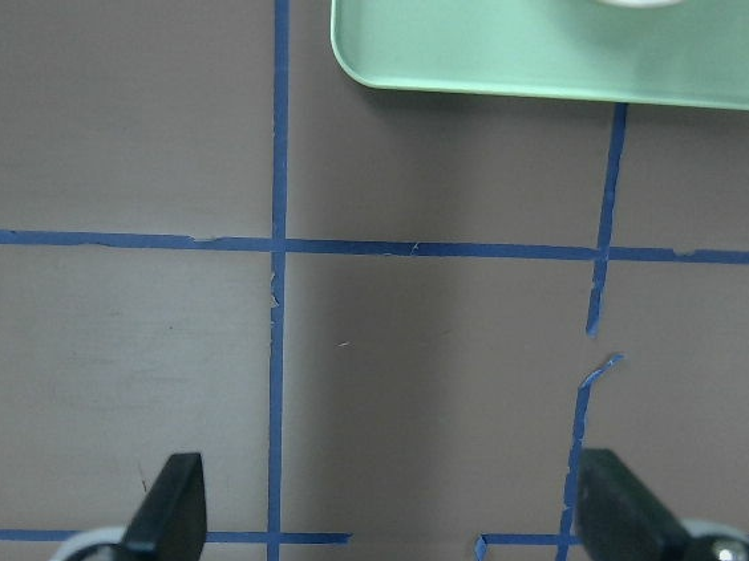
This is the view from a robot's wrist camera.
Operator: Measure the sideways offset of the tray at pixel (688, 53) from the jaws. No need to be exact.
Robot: Right 22 centimeters
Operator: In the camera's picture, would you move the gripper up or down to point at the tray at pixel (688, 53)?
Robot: Up
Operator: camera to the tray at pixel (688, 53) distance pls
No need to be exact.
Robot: 43 centimeters
